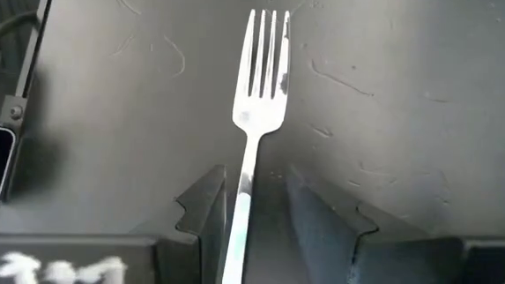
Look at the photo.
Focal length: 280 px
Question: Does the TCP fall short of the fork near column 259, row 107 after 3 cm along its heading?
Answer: Yes.

